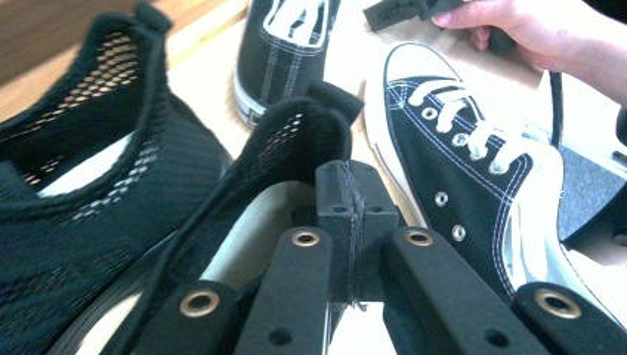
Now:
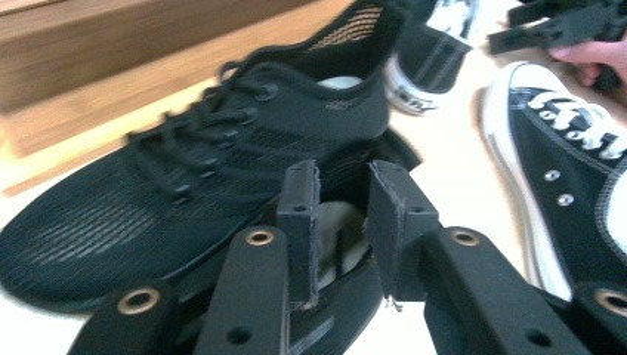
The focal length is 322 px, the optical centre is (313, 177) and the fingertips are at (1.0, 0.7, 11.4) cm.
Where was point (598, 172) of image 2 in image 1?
[488, 194]
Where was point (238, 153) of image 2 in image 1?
out of view
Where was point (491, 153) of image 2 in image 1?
[381, 165]
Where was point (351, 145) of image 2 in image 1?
[146, 242]
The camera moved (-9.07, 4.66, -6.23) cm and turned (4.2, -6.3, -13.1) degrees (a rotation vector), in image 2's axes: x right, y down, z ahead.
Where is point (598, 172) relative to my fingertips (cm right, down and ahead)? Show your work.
Same point in image 1: (488, 194)
Lens distortion: small
Without the rotation = (488, 194) rotated by (-4.2, 6.3, 13.1) degrees = (527, 266)
Parallax in y = 266 - 172 = 94 px
Pixels from centre = 266 - 177 = 89 px
Depth = (focal length * move down - pixels from centre * move ahead) / parallax = (322 * 4.66 - 89 * (-6.23)) / 94 = (1500.52 - (-554.47)) / 94 = 2054.99 / 94 = 21.9 cm
Right of the camera: about 19.6 cm
Down from the camera: about -0.4 cm
Offset = (right, down, depth) - fingertips = (19.6, -0.4, 21.9) - (1.0, 0.7, 11.4) = (18.6, -1.1, 10.5) cm
Between the fingers? no
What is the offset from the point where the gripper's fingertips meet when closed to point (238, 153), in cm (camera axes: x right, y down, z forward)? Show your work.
Same point in image 1: out of view, so can't triangulate
Depth: about 17.5 cm
Right of the camera = (x - centre x) * depth / focal length = (238 - 313) * 17.5 / 322 = -4.1 cm
Down from the camera = (y - centre y) * depth / focal length = (153 - 177) * 17.5 / 322 = -1.3 cm
Offset = (right, down, depth) - fingertips = (-4.1, -1.3, 17.5) - (1.0, 0.7, 11.4) = (-5.1, -2.0, 6.1) cm
Between the fingers? no
